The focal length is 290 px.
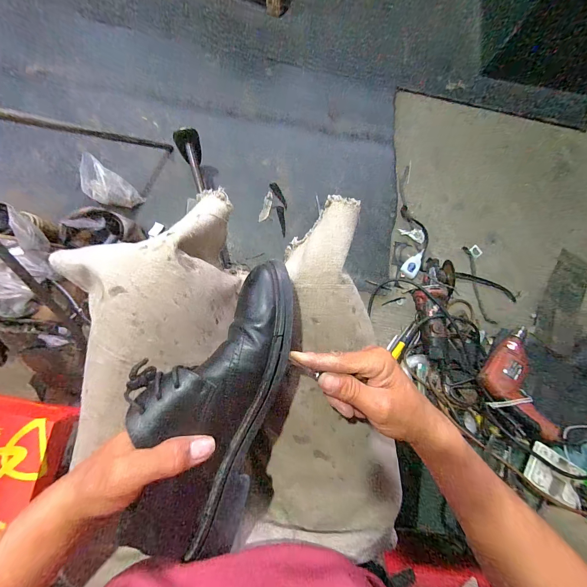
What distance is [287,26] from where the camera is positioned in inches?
30.77

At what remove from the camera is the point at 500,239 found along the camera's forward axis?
0.82m

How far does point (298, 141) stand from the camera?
0.80 m

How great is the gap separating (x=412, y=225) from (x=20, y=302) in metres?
0.92

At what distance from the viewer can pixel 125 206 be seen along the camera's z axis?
684 mm

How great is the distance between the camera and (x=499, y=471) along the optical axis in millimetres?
559

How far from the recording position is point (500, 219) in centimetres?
82.4

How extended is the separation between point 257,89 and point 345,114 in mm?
252

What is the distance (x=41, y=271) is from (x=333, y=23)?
3.019 ft

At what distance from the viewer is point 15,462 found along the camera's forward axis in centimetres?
51.7

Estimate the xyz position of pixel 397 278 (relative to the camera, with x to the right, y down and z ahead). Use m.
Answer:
(0.283, -0.040, 0.791)

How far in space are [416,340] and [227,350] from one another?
2.071 ft

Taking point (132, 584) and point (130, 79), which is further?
point (130, 79)

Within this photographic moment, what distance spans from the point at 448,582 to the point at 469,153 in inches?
39.56

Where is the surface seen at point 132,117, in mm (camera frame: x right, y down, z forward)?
(-410, -446, 743)

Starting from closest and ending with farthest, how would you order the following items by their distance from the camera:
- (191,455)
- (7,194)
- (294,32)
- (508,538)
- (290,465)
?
(191,455)
(508,538)
(290,465)
(7,194)
(294,32)

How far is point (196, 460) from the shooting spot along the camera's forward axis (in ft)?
0.73

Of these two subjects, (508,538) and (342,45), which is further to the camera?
(342,45)

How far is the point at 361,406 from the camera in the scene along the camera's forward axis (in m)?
0.26

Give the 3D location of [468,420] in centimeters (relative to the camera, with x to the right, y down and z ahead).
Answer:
(41.5, 30.2, 69.6)

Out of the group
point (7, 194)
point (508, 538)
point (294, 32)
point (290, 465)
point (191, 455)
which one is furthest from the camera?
point (294, 32)

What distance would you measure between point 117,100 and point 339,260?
2.658ft

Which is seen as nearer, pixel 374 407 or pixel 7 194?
pixel 374 407
